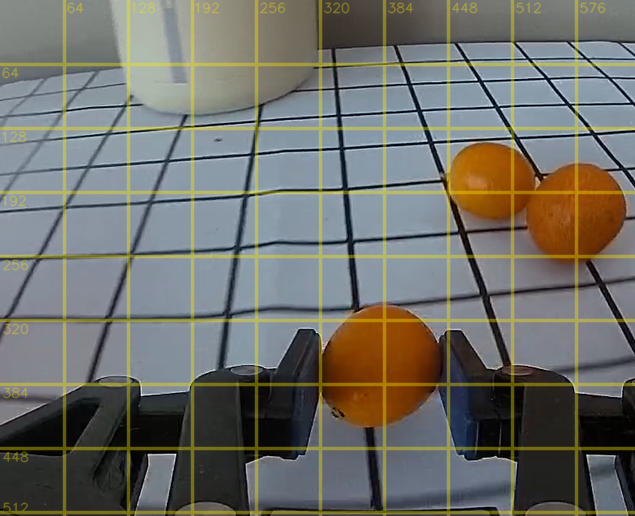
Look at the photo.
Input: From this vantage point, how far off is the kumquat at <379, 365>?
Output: around 13.4 centimeters
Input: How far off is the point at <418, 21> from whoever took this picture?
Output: around 44.4 centimeters
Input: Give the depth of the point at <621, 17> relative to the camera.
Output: around 43.3 centimeters
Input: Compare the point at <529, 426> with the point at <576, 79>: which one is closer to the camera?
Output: the point at <529, 426>
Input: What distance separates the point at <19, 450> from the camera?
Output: around 7.9 centimeters
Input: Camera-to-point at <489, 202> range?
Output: around 23.4 centimeters
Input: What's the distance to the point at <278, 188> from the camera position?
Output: around 28.1 centimeters
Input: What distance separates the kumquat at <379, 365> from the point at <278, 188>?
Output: around 16.0 centimeters
